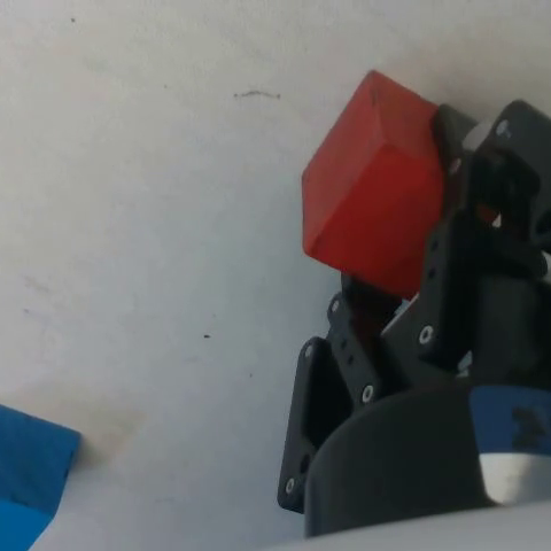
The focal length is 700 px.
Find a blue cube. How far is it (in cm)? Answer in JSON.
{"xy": [13, 473], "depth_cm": 33.1}
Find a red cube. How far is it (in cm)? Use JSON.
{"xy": [369, 189], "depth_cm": 21.3}
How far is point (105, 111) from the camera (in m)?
0.249
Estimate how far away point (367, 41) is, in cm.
23.6
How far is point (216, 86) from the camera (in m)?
0.244
